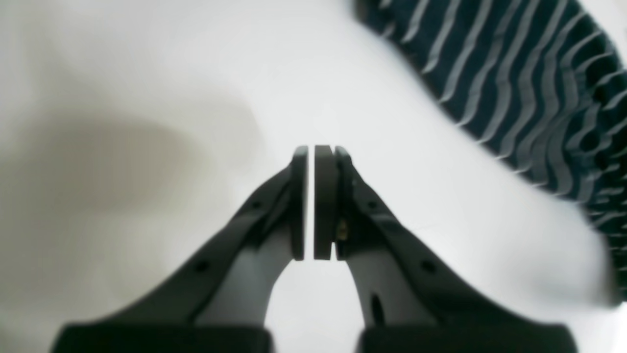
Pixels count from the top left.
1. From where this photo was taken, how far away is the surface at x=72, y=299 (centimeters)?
The camera is 12.2 cm from the surface at x=72, y=299.
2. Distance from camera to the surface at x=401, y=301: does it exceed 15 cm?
No
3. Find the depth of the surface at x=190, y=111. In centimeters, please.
15.5 cm, roughly.
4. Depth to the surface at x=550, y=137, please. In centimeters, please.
The depth is 28.0 cm.
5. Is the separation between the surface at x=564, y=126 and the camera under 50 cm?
Yes
